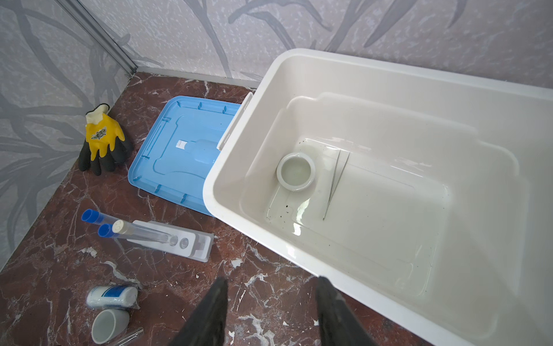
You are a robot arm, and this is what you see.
Taking the bottle at <104, 297> as zero, is the gripper's sideways error toward the camera's right or left?
Options: right | left
Answer:
right
If this picture were projected onto a translucent screen, which side would the cup be on for someone watching from behind it: right or left?
Options: left | right
Answer:
right
